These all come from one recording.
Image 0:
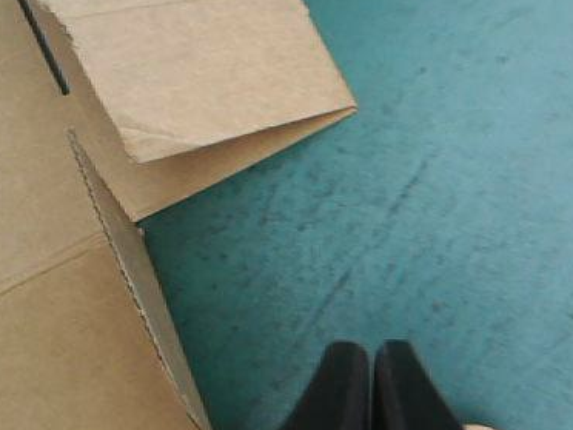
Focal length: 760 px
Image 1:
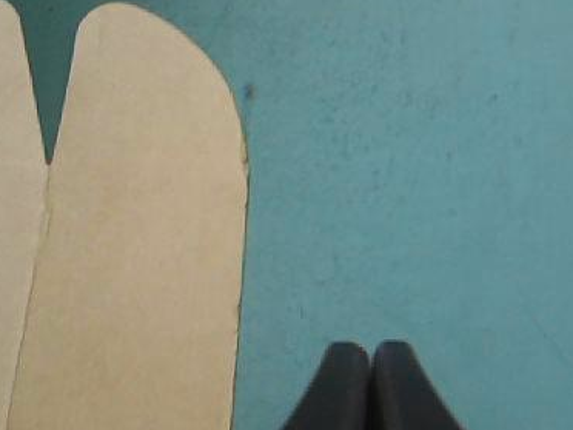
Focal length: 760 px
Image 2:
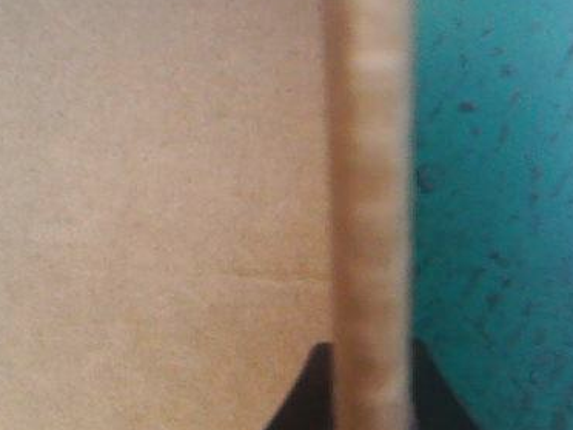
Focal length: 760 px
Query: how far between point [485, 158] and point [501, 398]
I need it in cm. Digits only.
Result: 6.9
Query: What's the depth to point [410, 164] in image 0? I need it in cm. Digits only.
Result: 30.3
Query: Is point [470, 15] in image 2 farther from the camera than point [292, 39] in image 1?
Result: No.
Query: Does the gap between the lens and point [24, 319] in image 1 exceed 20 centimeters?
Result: Yes.
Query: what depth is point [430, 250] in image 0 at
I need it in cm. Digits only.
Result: 29.8
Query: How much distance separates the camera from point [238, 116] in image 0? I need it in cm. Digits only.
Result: 27.4
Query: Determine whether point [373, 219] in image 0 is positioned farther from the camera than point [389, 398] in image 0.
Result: Yes.
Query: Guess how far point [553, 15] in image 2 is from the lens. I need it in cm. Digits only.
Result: 21.5
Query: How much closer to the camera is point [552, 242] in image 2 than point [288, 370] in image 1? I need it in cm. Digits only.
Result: 15.6
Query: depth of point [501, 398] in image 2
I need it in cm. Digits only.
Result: 21.2
